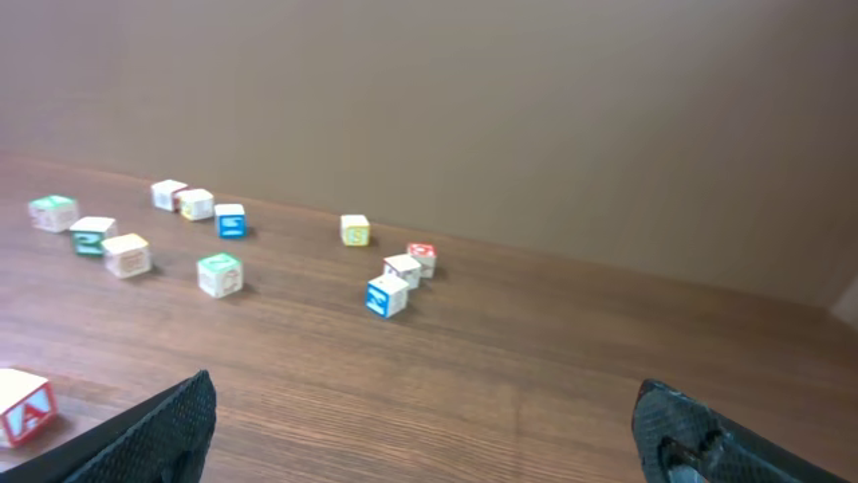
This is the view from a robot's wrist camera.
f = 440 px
Cropping slivers off the image's lower edge, which object is lost sooner, the pale cube at [385, 287] or the neighbour cube at [28, 404]? Return JSON.
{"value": "the neighbour cube"}
To set a block down between the pale cube at [385, 287] and the neighbour cube at [28, 404] in the image, which side of the neighbour cube at [28, 404] should it go on, right or left? Return JSON.
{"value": "right"}
If the neighbour cube at [28, 404] is going to bump into the pale cube at [385, 287] by moving sideways, it has to move which way in the picture, right or left? Return JSON.
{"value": "right"}
